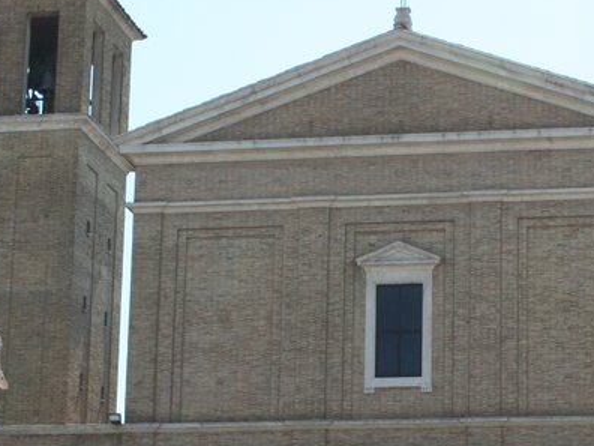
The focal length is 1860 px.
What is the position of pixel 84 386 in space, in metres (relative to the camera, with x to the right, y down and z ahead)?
(-4.43, 3.43, 39.34)

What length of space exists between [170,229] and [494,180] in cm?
608

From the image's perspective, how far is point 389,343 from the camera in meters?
33.4

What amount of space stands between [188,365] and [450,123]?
651 centimetres

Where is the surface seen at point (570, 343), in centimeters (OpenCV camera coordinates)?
(481, 210, 3245)

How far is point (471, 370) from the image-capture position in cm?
3267

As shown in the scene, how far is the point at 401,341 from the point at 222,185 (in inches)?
179

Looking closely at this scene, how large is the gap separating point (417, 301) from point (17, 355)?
9.32 meters

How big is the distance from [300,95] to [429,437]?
7016 millimetres

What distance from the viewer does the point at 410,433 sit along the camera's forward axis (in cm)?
3238

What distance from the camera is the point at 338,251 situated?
33.9 meters

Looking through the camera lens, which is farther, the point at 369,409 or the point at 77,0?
the point at 77,0

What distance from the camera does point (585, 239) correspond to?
108 ft

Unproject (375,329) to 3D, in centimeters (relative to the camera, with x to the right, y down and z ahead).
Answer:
(141, 191, 3342)

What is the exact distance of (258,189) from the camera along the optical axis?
1366 inches

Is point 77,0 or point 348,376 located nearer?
point 348,376

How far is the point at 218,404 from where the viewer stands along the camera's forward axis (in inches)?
1325

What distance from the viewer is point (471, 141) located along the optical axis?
33.7 meters

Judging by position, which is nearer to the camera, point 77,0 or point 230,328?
point 230,328

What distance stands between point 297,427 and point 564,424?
4.71 m

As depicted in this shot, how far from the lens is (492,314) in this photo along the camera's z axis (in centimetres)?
3288
